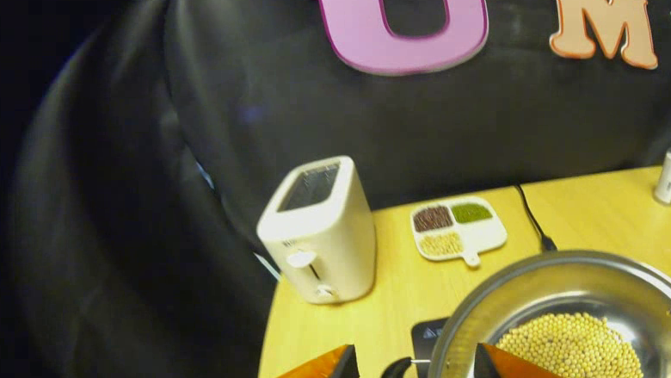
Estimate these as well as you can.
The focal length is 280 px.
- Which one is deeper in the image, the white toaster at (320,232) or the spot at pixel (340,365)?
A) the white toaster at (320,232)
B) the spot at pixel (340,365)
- A
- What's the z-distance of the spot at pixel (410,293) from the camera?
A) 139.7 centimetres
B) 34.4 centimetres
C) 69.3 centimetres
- B
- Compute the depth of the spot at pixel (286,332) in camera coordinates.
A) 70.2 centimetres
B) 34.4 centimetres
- B
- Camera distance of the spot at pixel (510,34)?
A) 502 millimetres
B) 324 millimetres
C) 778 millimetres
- B
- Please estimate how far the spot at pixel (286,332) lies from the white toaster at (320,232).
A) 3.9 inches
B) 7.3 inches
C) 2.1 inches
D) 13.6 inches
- B
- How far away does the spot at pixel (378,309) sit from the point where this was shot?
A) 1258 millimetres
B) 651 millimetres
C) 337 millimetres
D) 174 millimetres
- C
